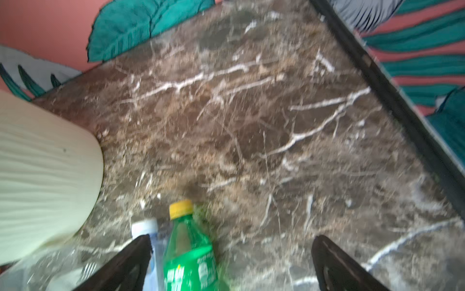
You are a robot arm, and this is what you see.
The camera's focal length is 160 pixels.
1. pos of the Sprite bottle relative to cam, x right, y down, z forward, in cm
(-4.5, 11.9, 18.1)
